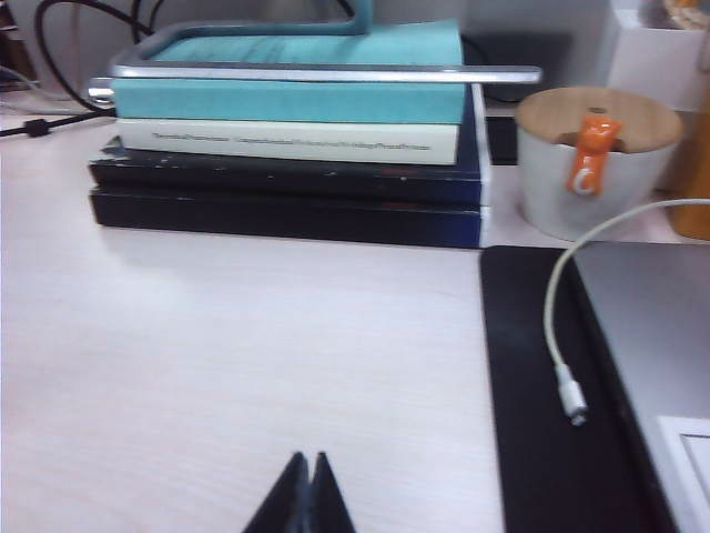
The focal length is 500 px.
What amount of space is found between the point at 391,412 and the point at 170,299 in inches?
6.42

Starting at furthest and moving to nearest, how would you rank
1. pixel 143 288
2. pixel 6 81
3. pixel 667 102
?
1. pixel 6 81
2. pixel 667 102
3. pixel 143 288

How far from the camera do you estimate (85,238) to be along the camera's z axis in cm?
38.2

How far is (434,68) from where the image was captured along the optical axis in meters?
0.36

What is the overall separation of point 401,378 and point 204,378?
105mm

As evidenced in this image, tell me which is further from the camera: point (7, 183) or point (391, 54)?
point (7, 183)

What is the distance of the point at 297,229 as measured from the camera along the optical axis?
0.37 meters

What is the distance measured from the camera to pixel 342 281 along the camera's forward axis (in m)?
0.33

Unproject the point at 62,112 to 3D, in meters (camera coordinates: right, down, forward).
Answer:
(-0.351, -0.179, 0.596)

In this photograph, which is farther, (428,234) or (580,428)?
(428,234)

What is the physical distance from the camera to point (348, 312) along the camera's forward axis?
0.31 m

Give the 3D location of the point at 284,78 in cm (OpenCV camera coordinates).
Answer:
(-5.4, -13.2, 35.7)

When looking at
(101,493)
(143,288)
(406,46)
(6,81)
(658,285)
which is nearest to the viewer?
(101,493)

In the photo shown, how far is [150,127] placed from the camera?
37.5 centimetres

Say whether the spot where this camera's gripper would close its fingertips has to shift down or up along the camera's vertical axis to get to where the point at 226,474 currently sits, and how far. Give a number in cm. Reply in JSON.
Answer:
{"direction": "down", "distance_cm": 5.7}

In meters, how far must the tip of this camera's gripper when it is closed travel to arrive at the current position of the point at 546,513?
0.15

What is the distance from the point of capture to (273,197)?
366 millimetres

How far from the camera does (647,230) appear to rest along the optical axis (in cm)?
37.3

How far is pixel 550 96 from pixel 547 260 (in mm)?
121

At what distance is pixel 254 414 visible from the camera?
0.25 meters

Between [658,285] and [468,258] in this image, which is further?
[468,258]

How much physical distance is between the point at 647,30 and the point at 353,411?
32.5cm

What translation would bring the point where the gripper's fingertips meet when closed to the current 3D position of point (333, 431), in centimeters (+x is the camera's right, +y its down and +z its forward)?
(-0.5, 4.3, 14.7)

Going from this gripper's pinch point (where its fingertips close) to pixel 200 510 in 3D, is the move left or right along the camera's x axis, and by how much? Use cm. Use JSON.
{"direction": "left", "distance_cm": 5.9}

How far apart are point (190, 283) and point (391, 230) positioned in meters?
0.14

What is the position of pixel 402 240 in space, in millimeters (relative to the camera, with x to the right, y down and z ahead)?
(29, -18, 362)

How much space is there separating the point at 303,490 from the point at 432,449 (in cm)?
16.3
